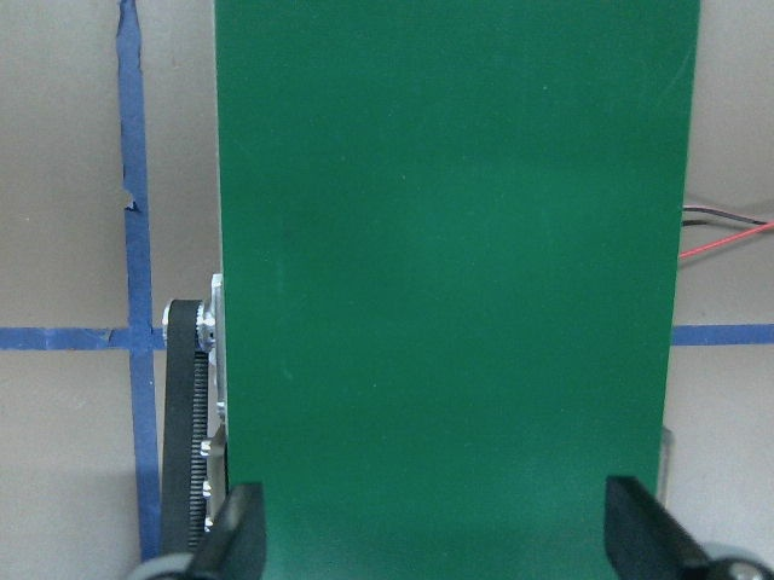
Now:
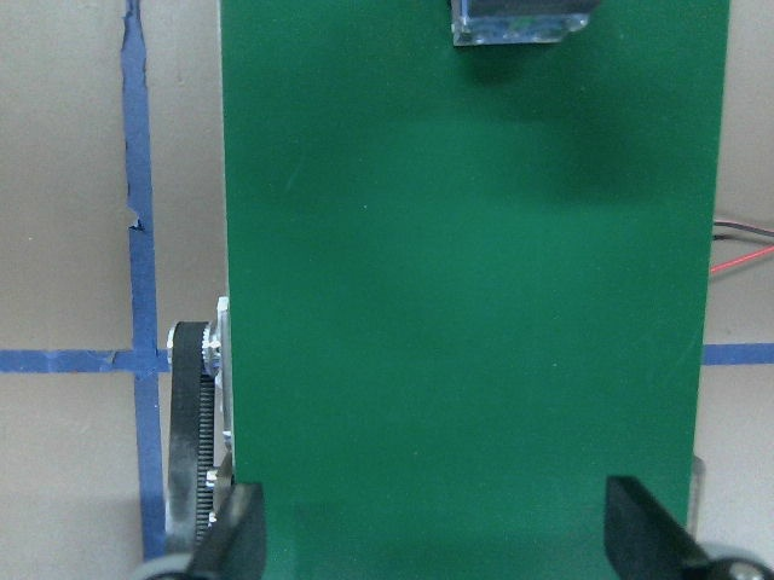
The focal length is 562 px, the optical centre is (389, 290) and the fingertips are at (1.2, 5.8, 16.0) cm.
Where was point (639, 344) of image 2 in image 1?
[616, 328]
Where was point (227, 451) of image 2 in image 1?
[221, 422]
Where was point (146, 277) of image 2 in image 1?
[142, 257]
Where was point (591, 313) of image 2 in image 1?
[572, 295]
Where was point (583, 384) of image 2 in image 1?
[565, 366]
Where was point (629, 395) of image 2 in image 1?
[605, 375]
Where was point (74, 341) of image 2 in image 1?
[71, 319]
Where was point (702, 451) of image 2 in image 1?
[671, 422]
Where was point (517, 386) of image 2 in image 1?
[504, 367]
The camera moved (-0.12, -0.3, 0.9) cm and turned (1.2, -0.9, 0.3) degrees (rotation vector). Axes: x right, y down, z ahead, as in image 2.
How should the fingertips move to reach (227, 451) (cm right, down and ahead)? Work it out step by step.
Same point in image 1: (221, 422)
Lens distortion: small
With the camera's turn undone = (221, 422) rotated by (-1.2, 0.9, -0.3) degrees = (230, 435)
Shift in y = 435 - 451 = -16 px
Pixels from centre = 435 - 290 = 145 px
Depth = (focal length × move down - pixels from centre × move ahead) / shift = (562 × (-0.3) - 145 × 0.9) / (-16) = (-168.6 - 130.5) / (-16) = -299.1 / (-16) = 18.7 cm
Right of the camera = (x - centre x) × depth / focal length = (227 - 389) × 18.7 / 562 = -5.4 cm
Down from the camera = (y - centre y) × depth / focal length = (451 - 290) × 18.7 / 562 = 5.4 cm
From the fingertips = (right, down, depth) - fingertips = (-5.4, 5.4, 18.7) - (1.2, 5.8, 16.0) = (-6.6, -0.4, 2.7) cm
Between the fingers? no
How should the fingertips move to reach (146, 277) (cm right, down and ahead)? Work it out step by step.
Same point in image 1: (142, 257)
Lens distortion: small
With the camera's turn undone = (142, 257) rotated by (-1.2, 0.9, -0.3) degrees = (153, 270)
Shift in x = 153 - 146 = 7 px, too small to triangulate
Depth by eye ≈ 23.7 cm
Right of the camera = (x - centre x) × depth / focal length = (146 - 389) × 23.7 / 562 = -10.2 cm
Down from the camera = (y - centre y) × depth / focal length = (277 - 290) × 23.7 / 562 = -0.5 cm
From the fingertips = (right, down, depth) - fingertips = (-10.2, -0.5, 23.7) - (1.2, 5.8, 16.0) = (-11.4, -6.3, 7.7) cm
Between the fingers? no
